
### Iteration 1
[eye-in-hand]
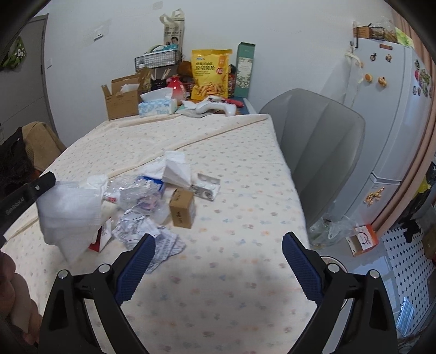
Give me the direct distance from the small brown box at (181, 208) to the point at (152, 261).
81 mm

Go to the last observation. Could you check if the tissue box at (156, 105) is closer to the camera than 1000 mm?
yes


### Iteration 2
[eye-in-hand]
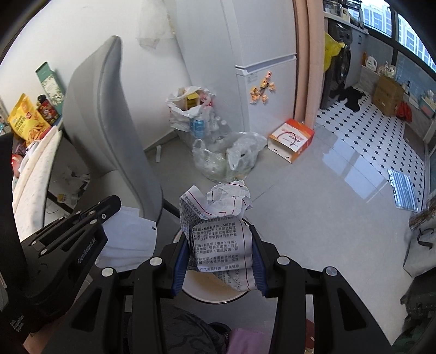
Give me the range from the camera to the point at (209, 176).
952 mm


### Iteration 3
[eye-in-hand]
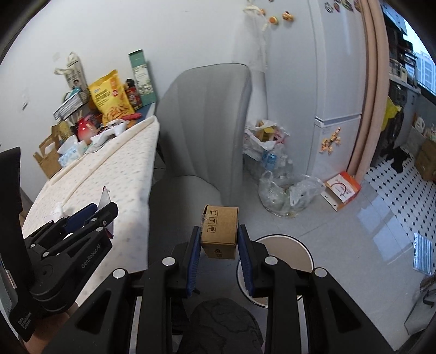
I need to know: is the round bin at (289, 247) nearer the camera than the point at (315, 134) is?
yes

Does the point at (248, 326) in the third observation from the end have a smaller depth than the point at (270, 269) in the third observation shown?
no

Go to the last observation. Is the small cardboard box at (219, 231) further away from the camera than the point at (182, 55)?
no

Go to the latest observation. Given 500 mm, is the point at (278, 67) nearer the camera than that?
no

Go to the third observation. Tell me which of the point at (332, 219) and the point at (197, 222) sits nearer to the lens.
the point at (197, 222)

